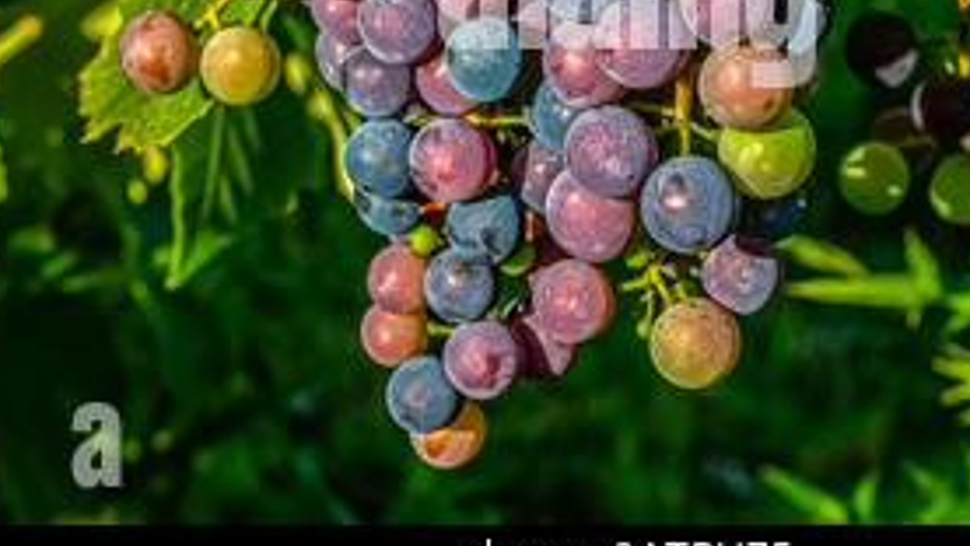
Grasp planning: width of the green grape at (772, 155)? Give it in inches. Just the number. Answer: 0.6
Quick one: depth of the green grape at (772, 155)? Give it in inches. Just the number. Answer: 22.2
